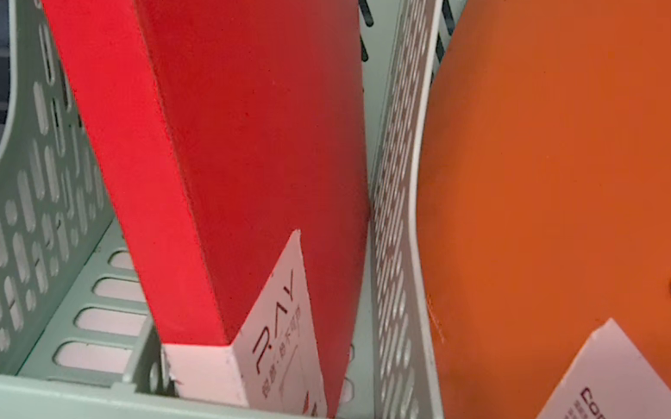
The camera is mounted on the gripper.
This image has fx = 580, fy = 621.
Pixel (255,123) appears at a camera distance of sixteen centimetres.
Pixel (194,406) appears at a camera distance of fourteen centimetres.
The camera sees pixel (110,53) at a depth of eleven centimetres.
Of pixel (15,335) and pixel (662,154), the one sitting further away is pixel (15,335).
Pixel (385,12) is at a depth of thirty-five centimetres.
